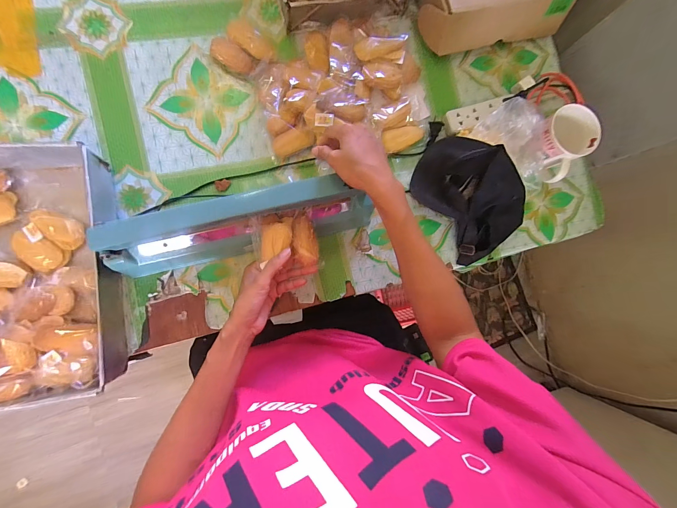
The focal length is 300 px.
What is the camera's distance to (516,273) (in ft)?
3.942

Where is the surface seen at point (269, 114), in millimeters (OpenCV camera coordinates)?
(-116, -235, 501)

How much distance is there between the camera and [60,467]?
100.4 centimetres

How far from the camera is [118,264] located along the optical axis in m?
0.416

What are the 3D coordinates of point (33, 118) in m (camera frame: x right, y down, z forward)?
(-0.480, -0.214, 0.468)

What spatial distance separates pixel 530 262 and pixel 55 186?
141.2 centimetres

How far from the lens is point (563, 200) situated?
0.579 m

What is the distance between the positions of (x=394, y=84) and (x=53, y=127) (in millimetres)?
563

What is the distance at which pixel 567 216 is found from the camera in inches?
22.75

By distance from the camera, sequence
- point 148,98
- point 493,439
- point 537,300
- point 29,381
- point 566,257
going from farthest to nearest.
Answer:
point 537,300 → point 566,257 → point 148,98 → point 29,381 → point 493,439

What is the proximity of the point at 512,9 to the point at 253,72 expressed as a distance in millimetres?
478

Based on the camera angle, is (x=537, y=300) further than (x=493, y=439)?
Yes

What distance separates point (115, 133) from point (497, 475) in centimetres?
65.3

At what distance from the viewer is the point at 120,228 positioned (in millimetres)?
387

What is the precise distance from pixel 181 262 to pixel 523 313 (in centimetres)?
124.2

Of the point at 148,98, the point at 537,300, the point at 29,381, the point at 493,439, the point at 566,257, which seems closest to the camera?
the point at 493,439

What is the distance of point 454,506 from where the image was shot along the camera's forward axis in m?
0.183

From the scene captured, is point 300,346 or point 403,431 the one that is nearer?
point 403,431

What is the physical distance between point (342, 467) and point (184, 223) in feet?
1.134

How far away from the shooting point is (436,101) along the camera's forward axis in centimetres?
56.4

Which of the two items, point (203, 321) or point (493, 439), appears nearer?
point (493, 439)

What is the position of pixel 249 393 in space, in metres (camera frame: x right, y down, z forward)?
(-0.111, 0.175, 0.373)

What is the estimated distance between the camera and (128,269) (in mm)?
430
